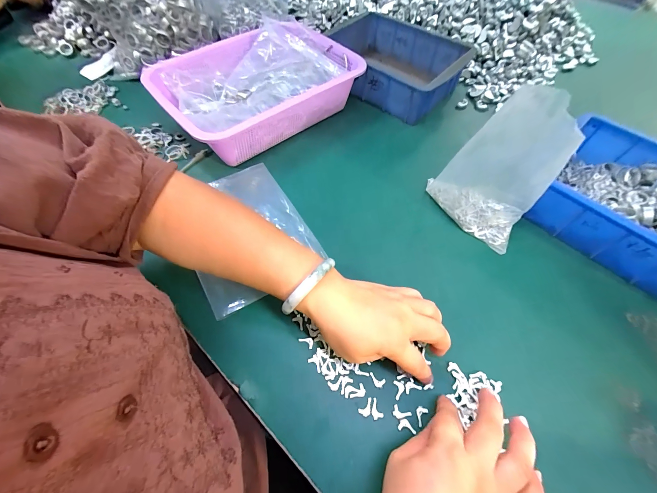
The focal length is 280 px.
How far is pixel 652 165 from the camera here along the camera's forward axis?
0.365 metres

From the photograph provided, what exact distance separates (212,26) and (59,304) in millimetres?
622

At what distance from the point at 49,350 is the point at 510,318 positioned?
1.284ft

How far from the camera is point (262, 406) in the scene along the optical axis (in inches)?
10.65

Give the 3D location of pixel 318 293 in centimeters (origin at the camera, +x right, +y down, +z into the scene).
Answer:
(-0.8, 4.1, 24.3)

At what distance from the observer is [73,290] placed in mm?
165

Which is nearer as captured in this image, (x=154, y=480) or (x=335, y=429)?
(x=154, y=480)

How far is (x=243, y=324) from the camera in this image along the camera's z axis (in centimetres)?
31.1

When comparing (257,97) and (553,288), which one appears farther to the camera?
(257,97)

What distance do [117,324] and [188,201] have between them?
0.110m

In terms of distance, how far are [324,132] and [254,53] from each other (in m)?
0.179

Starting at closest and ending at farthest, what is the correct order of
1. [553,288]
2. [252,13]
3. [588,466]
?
1. [588,466]
2. [553,288]
3. [252,13]

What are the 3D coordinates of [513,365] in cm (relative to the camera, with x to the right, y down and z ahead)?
(19.3, 12.4, 29.1)

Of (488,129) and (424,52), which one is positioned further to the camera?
(424,52)

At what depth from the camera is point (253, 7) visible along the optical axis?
1.719 feet

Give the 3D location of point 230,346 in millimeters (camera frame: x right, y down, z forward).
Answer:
(-105, 108, 300)

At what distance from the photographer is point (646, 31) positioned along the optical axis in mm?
859

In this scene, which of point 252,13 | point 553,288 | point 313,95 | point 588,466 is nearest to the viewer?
point 588,466

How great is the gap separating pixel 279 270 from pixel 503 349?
0.255 m

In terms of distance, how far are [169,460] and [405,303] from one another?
0.669ft

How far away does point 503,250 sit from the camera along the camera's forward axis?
0.359 meters

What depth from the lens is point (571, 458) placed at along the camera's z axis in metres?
0.248

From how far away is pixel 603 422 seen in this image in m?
0.263
